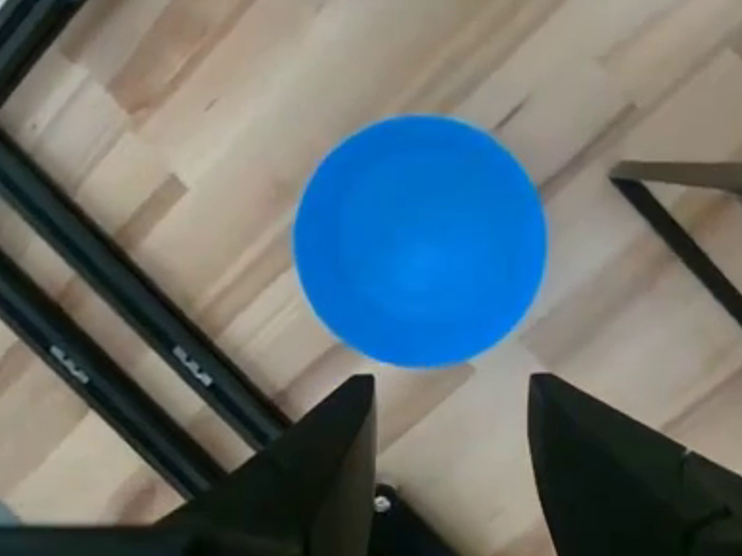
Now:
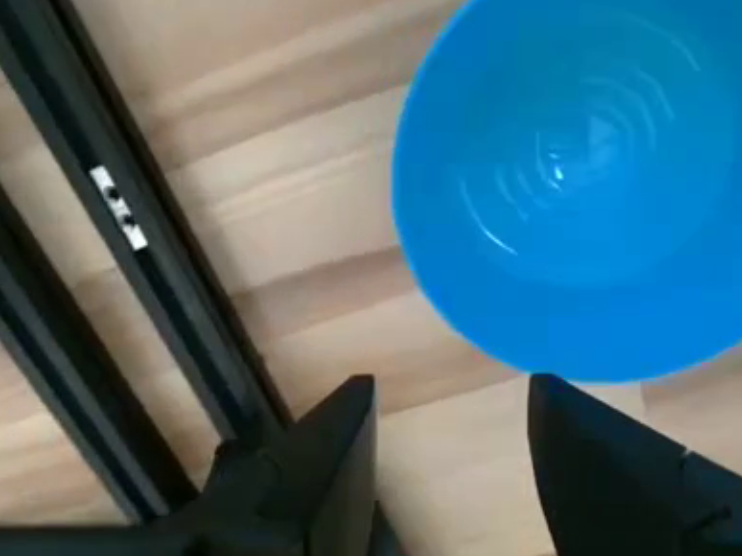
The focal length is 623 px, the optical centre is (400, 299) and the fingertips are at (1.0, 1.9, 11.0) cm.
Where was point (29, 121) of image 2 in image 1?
[139, 338]
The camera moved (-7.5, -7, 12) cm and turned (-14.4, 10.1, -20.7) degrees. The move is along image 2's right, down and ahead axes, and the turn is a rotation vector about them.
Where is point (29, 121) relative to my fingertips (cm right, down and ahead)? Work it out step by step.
Same point in image 1: (139, 338)
Lens distortion: small
Corrected for the turn = (139, 338) rotated by (14.4, -10.1, 20.7) degrees = (21, 48)
Parallax in y = 48 - 121 = -73 px
Pixels from centre = 48 - 299 = -251 px
Depth = (focal length * move down - pixels from centre * move ahead) / parallax = (623 * (-7) - (-251) * 12) / (-73) = (-4361 - (-3012)) / (-73) = -1349 / (-73) = 18.5 cm
Right of the camera = (x - centre x) * depth / focal length = (29 - 400) * 18.5 / 623 = -11.0 cm
Down from the camera = (y - centre y) * depth / focal length = (121 - 299) * 18.5 / 623 = -5.3 cm
From the fingertips = (right, down, depth) - fingertips = (-11.0, -5.3, 18.5) - (1.0, 1.9, 11.0) = (-12.0, -7.2, 7.5) cm
Would closing now pinch that exact spot? no
